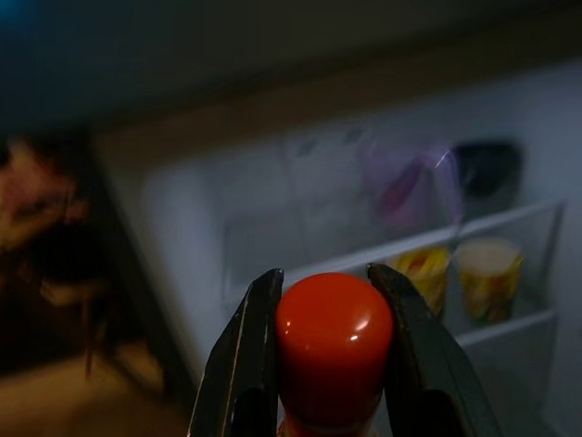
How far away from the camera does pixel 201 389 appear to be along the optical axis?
6.7cm

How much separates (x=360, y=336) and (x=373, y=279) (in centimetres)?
2.6

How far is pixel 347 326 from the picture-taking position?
0.073m

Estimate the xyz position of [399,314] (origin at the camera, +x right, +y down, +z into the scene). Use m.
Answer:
(0.023, 0.020, 0.079)

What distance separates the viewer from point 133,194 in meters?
0.279

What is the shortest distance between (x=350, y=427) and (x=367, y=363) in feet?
0.075

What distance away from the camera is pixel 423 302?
8.3 centimetres

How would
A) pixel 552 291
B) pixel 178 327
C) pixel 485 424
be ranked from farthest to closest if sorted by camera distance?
1. pixel 552 291
2. pixel 178 327
3. pixel 485 424

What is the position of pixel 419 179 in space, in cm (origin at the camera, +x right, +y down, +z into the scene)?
(14.8, -4.5, 43.1)

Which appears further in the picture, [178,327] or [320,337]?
[178,327]

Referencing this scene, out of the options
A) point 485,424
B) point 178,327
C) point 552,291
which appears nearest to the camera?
point 485,424

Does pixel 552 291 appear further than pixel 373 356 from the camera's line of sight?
Yes

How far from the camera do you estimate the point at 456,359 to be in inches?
2.77

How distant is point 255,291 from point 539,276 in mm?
526

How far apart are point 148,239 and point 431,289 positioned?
1.182 feet

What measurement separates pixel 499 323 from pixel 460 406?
509 mm

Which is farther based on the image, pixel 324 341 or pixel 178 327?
pixel 178 327

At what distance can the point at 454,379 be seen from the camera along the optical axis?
0.067 m

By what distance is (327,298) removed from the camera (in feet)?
0.264

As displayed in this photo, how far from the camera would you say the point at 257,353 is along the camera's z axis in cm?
7.2

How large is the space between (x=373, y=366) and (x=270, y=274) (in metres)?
0.033

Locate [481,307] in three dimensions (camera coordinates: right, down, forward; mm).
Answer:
(249, 116, 486)

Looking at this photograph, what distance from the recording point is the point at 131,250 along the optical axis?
28.3cm
